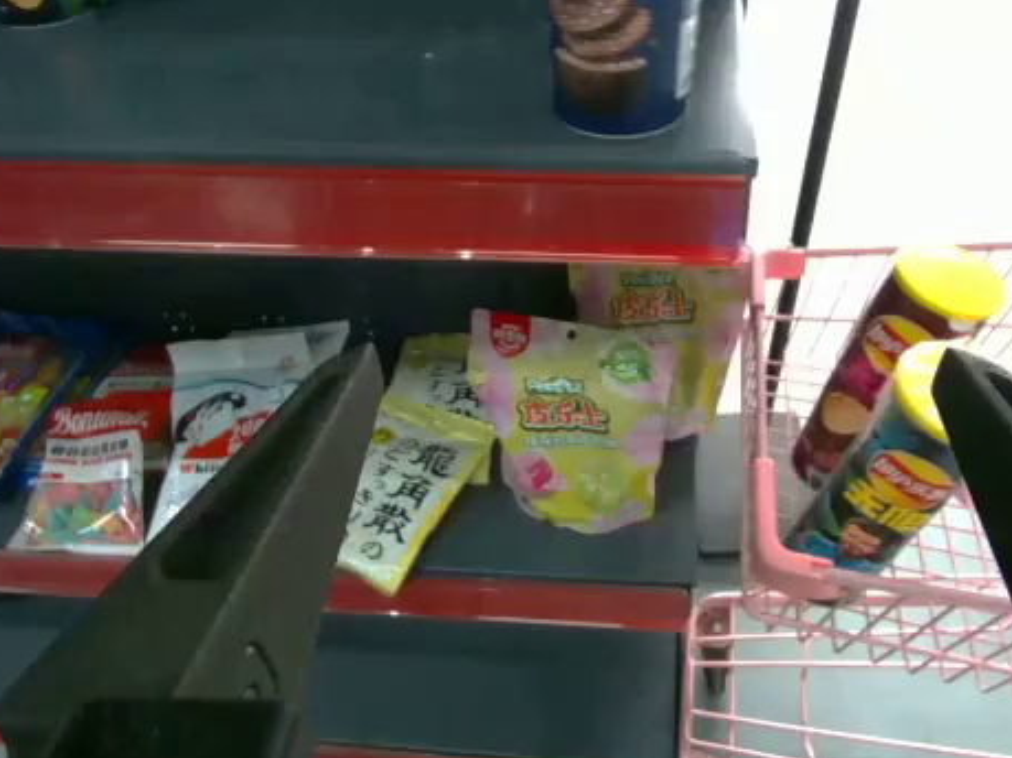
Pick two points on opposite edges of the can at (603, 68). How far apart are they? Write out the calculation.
Real size ~ 6.2 cm
Opposite edges: (554, 68), (693, 68)
Size in the image = 693 - 554 = 139 px
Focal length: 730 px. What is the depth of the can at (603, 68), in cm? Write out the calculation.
Distance from the camera = focal length * real size / size in the image = 730 * 6.2 / 139 = 32.6 cm
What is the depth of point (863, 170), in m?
2.035
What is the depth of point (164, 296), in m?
0.813
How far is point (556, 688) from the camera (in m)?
0.969
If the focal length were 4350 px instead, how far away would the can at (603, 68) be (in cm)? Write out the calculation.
Distance from the camera = focal length * real size / size in the image = 4350 * 6.2 / 139 = 194.0 cm
